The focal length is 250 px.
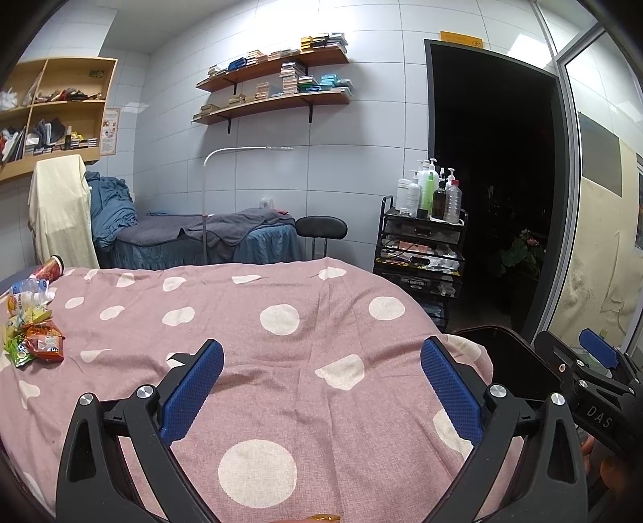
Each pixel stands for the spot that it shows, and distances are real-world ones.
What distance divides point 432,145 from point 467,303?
5.358ft

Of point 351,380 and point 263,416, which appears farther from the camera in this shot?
point 351,380

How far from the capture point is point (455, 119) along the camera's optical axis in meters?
2.157

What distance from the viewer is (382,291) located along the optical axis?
49.0cm

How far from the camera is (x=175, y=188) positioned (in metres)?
1.964

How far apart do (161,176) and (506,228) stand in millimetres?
3953

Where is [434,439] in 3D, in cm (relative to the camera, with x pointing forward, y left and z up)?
(16.4, -9.8, -15.0)

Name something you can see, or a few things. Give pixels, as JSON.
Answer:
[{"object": "pink dotted blanket", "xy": [281, 362]}, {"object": "red can", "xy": [50, 268]}, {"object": "clear plastic bottle", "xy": [28, 288]}]

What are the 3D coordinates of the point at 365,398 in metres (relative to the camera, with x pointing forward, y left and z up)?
(0.234, -0.045, -0.136)

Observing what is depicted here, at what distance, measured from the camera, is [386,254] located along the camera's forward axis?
0.906 meters

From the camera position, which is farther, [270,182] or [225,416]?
[270,182]

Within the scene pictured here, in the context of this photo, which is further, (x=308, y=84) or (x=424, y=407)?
(x=308, y=84)

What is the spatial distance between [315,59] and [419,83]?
0.666 m

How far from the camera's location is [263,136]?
1.523m

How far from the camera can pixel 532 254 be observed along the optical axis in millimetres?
1720

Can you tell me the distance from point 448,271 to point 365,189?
0.815m

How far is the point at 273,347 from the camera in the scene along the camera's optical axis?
0.365 meters

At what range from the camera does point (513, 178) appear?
219.1cm
